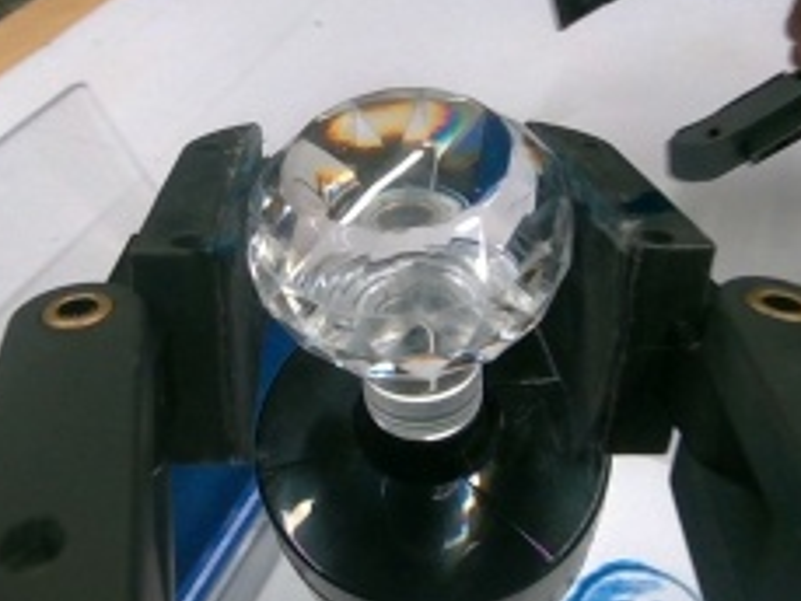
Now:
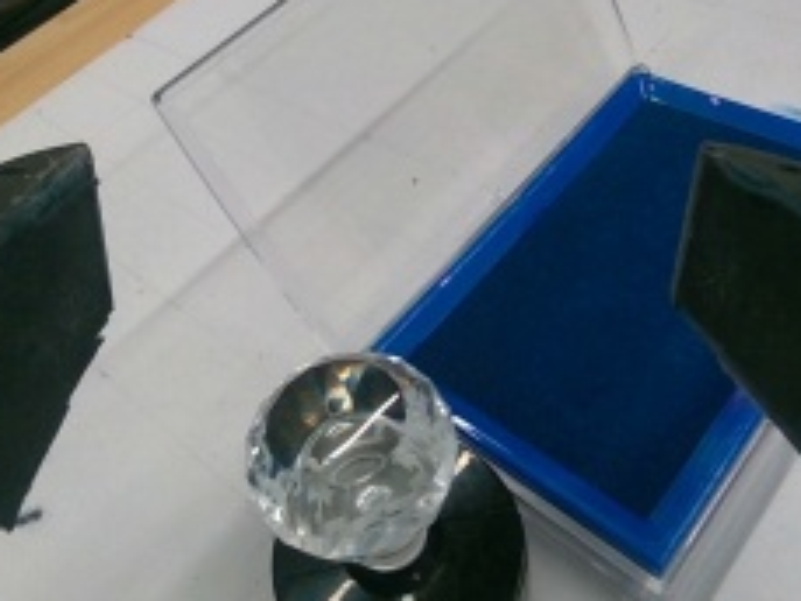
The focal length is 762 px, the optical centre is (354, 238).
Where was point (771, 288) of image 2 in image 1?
on the gripper
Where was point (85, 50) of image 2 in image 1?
out of view
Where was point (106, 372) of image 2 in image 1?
out of view
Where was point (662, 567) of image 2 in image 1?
out of view
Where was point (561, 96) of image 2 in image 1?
hidden
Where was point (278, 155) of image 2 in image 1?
out of view
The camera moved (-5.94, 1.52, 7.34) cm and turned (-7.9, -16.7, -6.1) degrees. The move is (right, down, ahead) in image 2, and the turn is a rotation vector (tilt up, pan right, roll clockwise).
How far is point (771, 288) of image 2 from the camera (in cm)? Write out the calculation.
In image 1: it moves with the camera, so can't triangulate
Depth ≈ 8.6 cm
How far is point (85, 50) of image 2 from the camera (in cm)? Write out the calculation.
In image 1: out of view, so can't triangulate
Depth ≈ 39.3 cm
